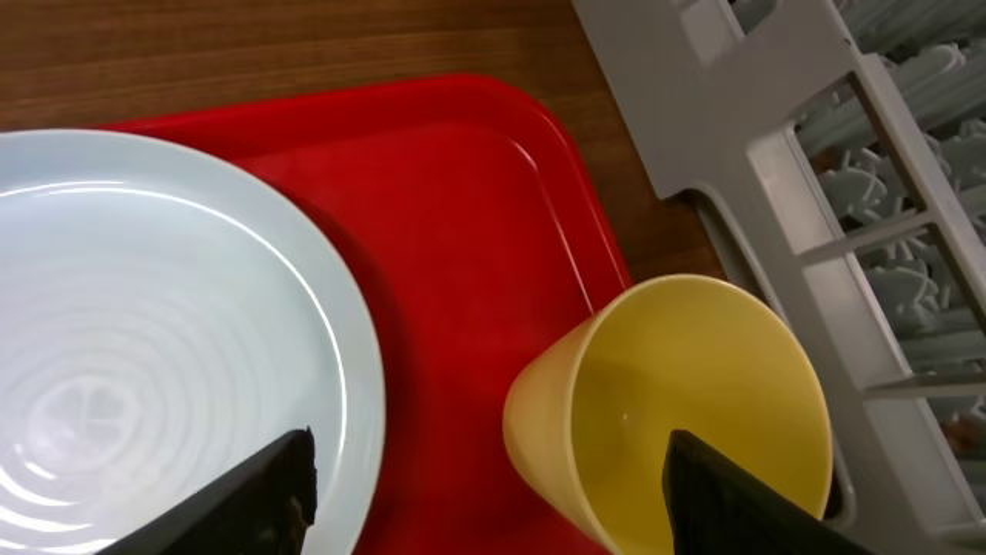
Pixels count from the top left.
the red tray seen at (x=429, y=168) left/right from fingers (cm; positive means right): -2.7
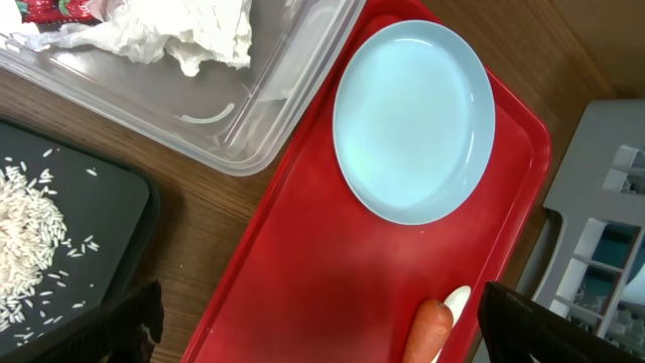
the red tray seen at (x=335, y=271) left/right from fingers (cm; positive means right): +1.2
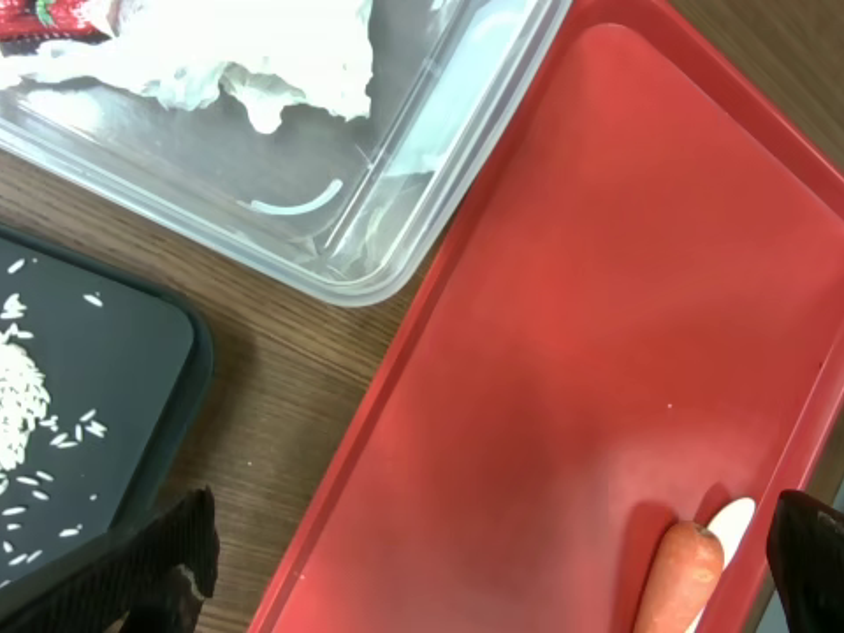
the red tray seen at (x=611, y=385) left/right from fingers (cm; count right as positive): +6.5
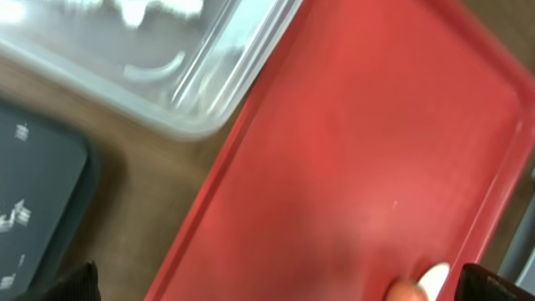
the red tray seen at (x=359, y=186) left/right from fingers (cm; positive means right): +7.0
